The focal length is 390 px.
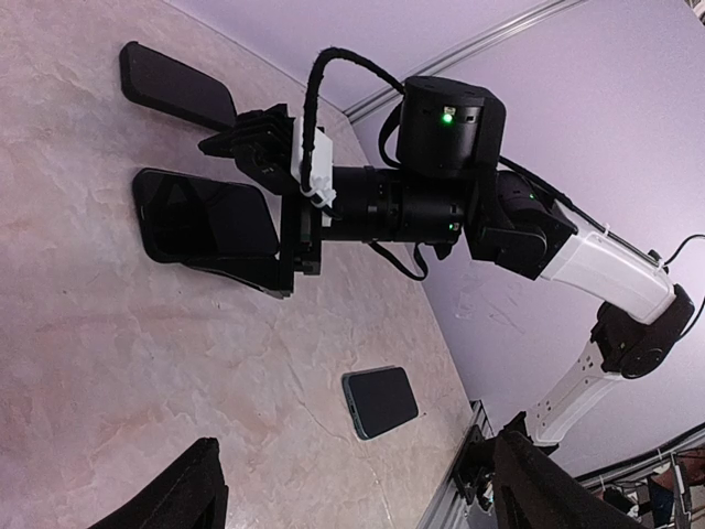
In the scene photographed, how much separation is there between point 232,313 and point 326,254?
0.20 metres

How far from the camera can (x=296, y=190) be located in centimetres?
22.3

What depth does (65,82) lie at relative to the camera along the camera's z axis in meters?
0.22

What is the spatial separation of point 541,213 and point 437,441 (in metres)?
0.39

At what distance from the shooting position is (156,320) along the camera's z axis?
9.19 inches

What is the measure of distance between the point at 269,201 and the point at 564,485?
39.5 centimetres

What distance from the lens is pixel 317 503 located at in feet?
0.91

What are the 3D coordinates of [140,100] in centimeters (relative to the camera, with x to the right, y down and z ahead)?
(-18.9, -14.5, 28.8)

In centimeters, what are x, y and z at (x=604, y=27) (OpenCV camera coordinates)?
(57.9, -55.1, 65.0)

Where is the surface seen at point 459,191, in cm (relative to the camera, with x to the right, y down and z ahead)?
(7.7, -5.4, 27.1)

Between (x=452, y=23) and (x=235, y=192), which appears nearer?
(x=235, y=192)

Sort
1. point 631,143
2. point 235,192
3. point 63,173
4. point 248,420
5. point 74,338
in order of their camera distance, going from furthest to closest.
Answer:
point 631,143
point 235,192
point 248,420
point 63,173
point 74,338

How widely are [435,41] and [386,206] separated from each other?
0.67 metres

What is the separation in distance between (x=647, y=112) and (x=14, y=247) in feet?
3.24

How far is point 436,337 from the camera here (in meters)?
0.72

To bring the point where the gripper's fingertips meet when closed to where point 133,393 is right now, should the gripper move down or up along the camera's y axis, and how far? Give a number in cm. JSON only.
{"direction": "down", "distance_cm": 2.5}

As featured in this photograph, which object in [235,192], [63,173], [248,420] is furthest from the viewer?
[235,192]

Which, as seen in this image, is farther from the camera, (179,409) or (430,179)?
(430,179)

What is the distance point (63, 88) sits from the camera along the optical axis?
21.8cm

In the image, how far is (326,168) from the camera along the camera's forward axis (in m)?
0.23

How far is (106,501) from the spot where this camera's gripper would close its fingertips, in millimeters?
158

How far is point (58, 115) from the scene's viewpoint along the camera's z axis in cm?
21.0

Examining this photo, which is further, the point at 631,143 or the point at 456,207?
the point at 631,143

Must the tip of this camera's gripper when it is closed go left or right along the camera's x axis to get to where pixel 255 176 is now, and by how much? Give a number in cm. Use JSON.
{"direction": "left", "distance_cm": 5.6}

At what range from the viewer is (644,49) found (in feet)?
2.00

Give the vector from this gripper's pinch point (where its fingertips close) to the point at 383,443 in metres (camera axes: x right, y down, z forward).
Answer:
(0.032, 0.147, 0.307)

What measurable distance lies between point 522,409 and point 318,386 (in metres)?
0.59
